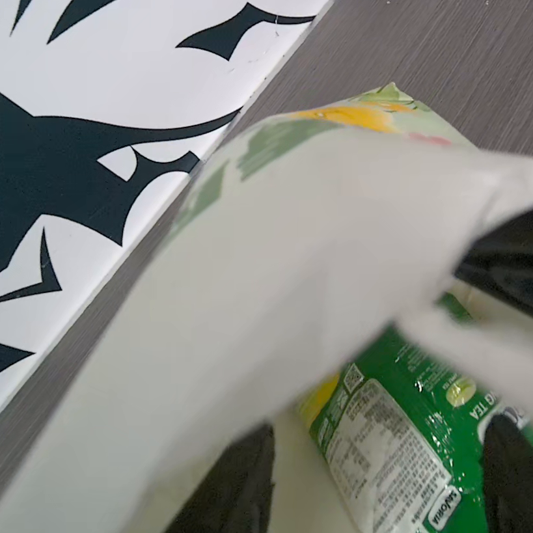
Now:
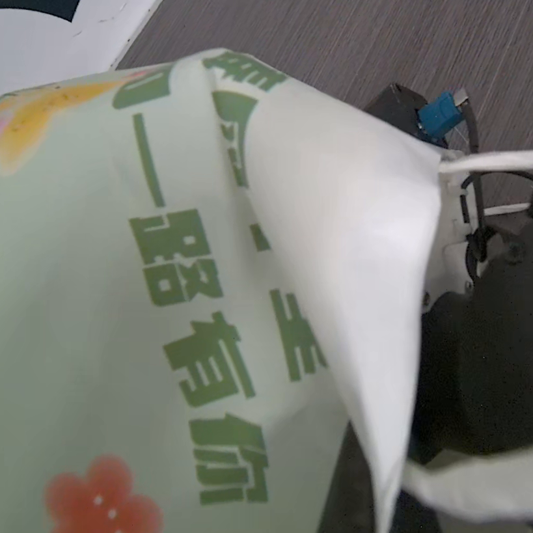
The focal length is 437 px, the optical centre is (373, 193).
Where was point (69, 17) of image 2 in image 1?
[228, 57]
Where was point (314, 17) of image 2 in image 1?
[423, 66]
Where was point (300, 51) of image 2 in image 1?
[410, 92]
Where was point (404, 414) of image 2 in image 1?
moved
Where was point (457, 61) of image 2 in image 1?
out of view
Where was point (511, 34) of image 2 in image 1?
out of view
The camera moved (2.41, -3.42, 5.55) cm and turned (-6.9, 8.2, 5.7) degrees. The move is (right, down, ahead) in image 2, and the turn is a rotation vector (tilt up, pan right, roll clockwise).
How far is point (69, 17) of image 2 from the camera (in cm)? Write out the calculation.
Same point in image 1: (228, 57)
Lens distortion: small, but non-square pixels can throw off triangulation
Estimated depth ≈ 39.0 cm
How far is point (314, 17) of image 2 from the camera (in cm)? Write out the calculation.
Same point in image 1: (423, 66)
Lens distortion: small, but non-square pixels can throw off triangulation
Estimated depth ≈ 36.1 cm
